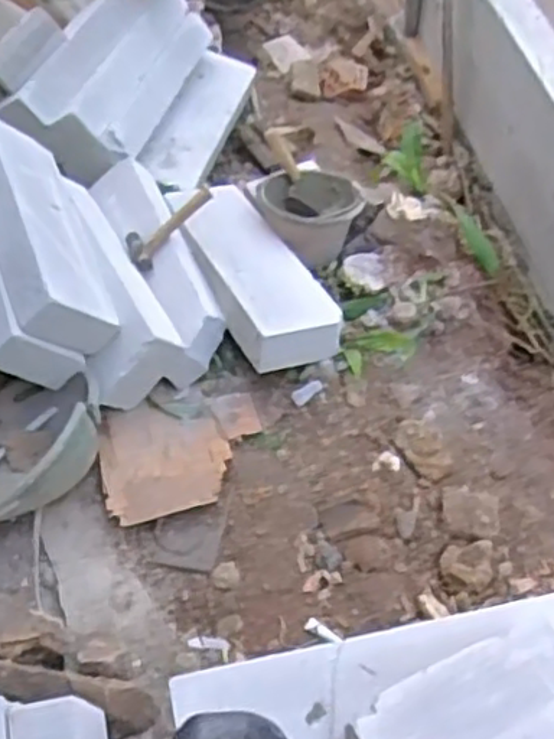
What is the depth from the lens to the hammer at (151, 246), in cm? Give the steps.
Edge pixels: (204, 184), (135, 266)
Actual size across the view ≈ 24.1 cm
Apparent size = √((204 − 135)² + (266 − 184)²) = 107 px
Focal length ≈ 830 px
Depth = focal length × actual size / apparent size = 830 × 24.1 / 107 = 186.9 cm
